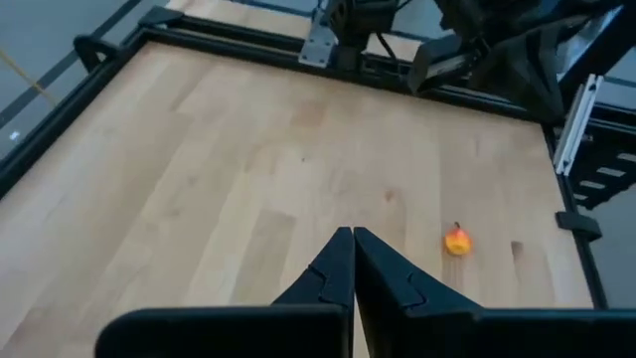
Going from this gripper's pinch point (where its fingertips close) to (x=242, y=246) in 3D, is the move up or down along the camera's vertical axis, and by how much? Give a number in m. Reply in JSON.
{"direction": "down", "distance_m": 0.057}

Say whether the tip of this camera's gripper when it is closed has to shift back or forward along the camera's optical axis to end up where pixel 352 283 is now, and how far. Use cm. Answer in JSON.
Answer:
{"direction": "back", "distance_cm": 4.0}

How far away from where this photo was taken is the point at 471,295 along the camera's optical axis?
37.6cm

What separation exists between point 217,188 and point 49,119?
256mm

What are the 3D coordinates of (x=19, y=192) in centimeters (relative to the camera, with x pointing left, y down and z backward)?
(36.9, 1.2, -39.0)

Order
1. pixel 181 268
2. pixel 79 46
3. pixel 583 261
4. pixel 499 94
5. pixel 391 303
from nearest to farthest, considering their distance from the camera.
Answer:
pixel 391 303, pixel 499 94, pixel 181 268, pixel 583 261, pixel 79 46

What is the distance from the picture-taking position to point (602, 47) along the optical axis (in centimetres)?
45.4

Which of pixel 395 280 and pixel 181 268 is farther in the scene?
pixel 181 268

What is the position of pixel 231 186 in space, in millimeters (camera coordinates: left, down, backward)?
(119, 5, -427)

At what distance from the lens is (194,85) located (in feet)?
1.733

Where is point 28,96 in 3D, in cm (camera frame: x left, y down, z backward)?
(145.7, -42.6, -158.8)

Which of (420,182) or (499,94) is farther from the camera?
(420,182)

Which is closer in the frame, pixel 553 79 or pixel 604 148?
pixel 553 79

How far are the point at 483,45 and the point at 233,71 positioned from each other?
411 mm

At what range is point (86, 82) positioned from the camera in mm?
487

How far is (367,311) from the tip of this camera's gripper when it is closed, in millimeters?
29

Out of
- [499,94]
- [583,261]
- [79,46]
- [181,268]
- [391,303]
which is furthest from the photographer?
[79,46]

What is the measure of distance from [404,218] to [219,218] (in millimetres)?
239

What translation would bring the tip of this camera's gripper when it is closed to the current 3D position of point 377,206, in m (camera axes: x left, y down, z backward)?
(-0.066, 0.013, -0.324)

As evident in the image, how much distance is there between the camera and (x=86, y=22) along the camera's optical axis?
1998 mm

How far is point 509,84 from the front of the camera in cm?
29.2

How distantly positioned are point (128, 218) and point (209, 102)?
0.216 meters

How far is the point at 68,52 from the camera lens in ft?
5.951

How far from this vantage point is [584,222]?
44.5 centimetres

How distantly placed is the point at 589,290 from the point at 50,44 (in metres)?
2.559

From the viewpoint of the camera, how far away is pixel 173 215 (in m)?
0.395

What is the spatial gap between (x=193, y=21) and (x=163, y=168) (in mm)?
330
